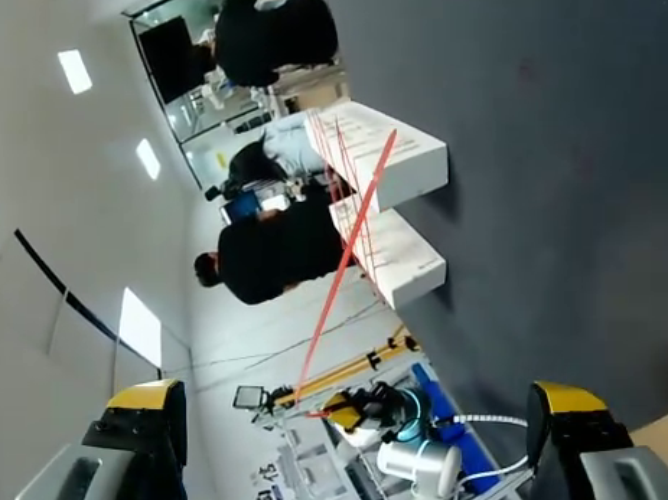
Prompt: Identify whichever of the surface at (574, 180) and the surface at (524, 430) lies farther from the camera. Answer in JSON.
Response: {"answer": "surface at (524, 430)"}

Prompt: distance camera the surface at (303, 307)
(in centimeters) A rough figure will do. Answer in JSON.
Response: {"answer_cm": 317}

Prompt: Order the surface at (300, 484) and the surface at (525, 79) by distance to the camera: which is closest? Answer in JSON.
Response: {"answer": "surface at (525, 79)"}

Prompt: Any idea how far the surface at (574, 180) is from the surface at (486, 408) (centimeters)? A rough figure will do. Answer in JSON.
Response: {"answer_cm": 58}

